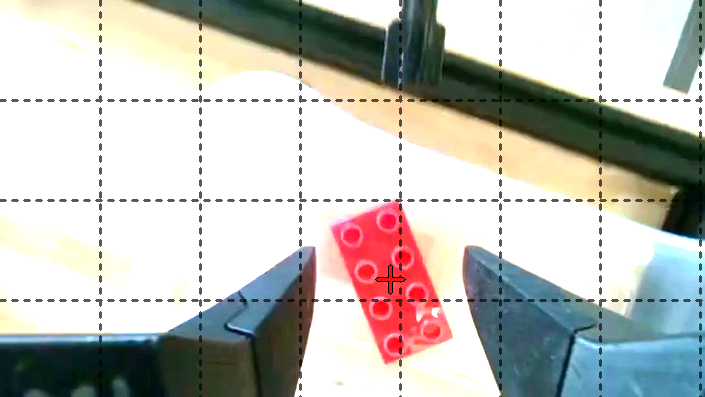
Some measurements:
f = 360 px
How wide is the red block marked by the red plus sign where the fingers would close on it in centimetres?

3.0cm

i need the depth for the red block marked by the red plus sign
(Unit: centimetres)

15.0cm

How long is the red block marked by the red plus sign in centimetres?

6.2cm

